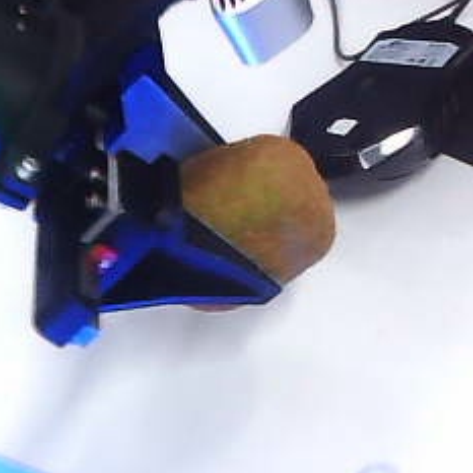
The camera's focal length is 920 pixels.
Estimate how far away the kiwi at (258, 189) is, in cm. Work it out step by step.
True size ~ 5.8 cm
Edges: (207, 150), (330, 246)
Size in pixels = sqrt((330 - 207)**2 + (246 - 150)**2) = 156 px
Depth = focal length * true size / size in pixels = 920 * 5.8 / 156 = 34.2 cm
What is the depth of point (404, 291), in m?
0.394
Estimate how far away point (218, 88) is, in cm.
49.0
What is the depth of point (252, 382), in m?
0.368
